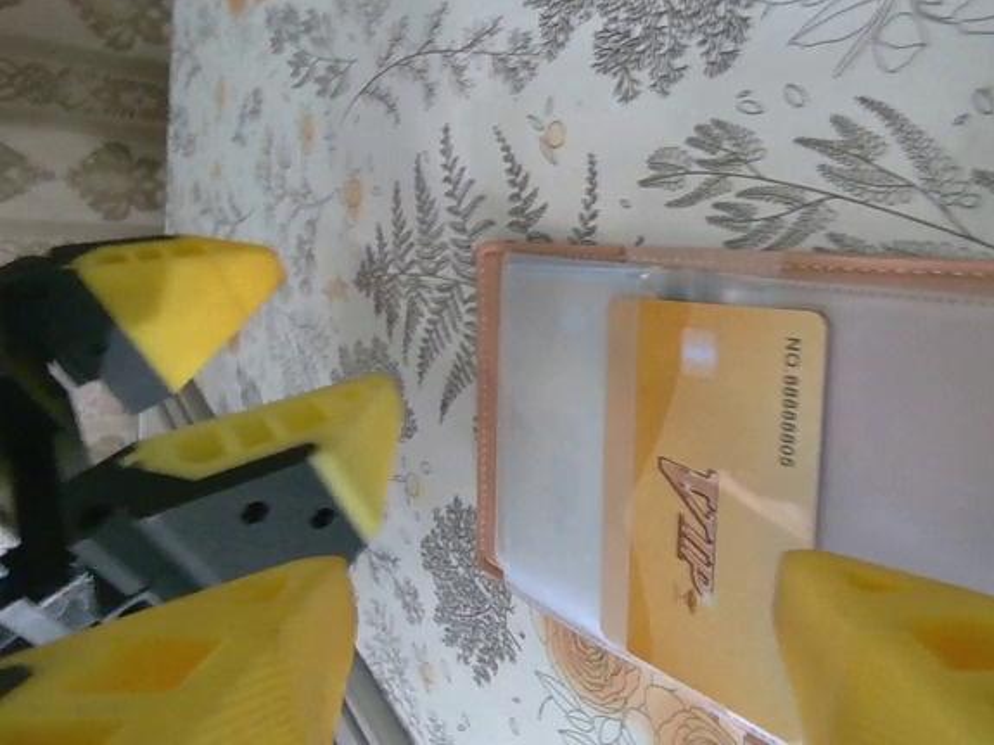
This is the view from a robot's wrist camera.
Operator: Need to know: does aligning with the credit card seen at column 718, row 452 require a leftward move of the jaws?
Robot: No
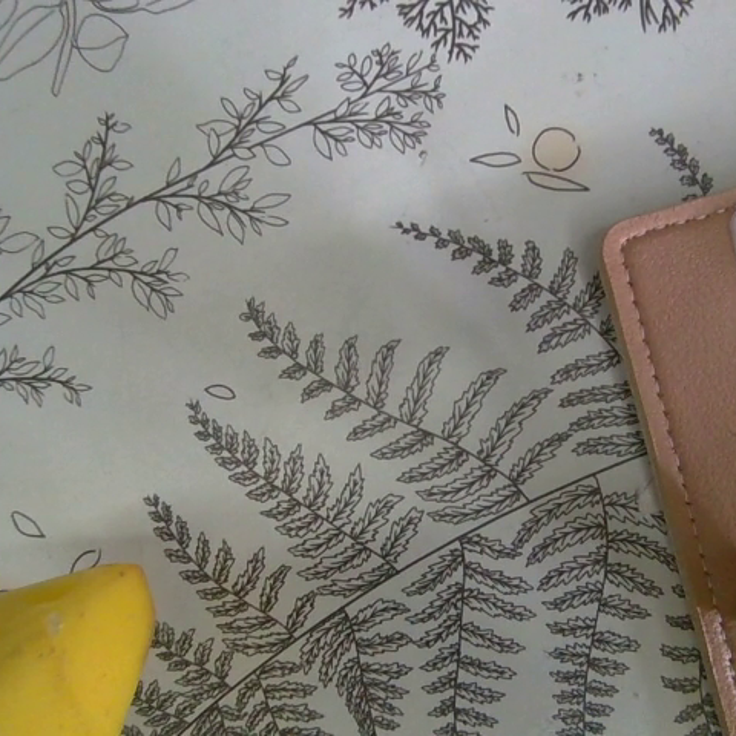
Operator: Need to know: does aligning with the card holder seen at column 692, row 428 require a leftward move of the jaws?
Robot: No
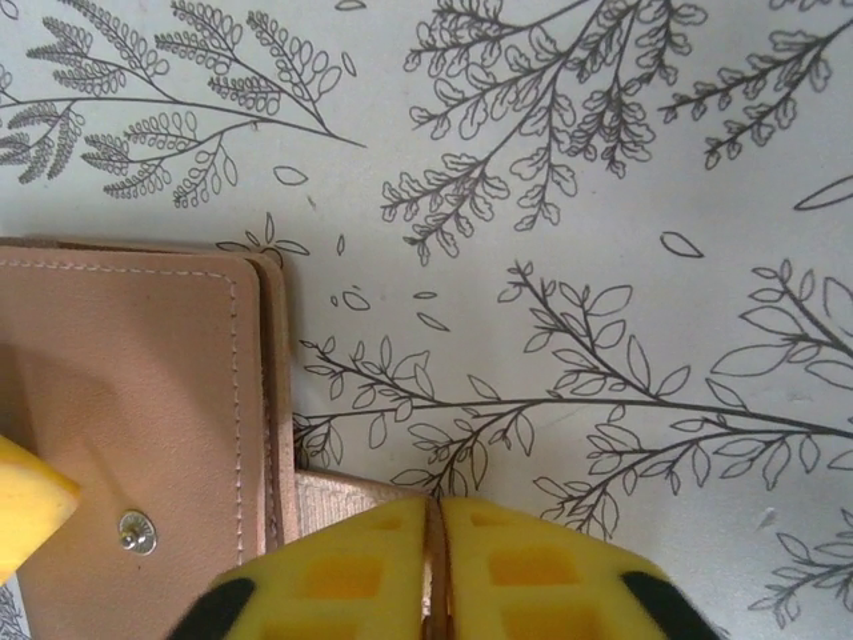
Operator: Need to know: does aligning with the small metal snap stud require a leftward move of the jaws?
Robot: Yes
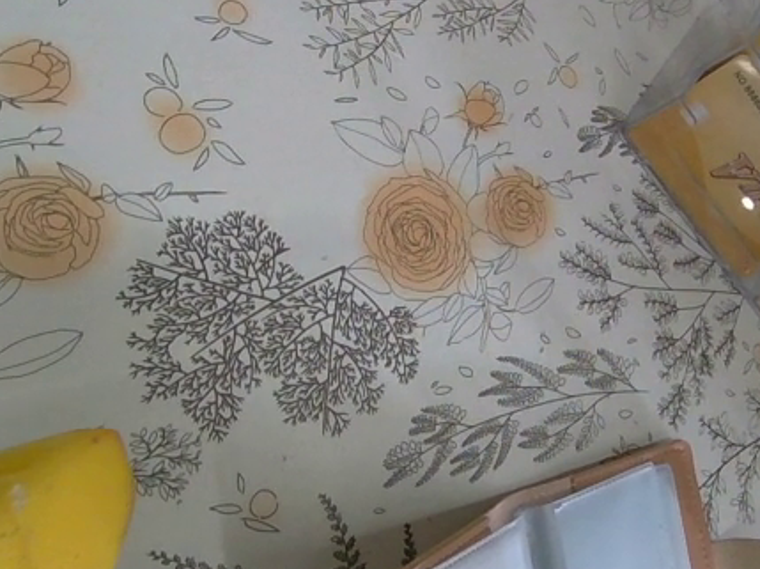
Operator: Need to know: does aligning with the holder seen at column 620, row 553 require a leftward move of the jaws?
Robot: No
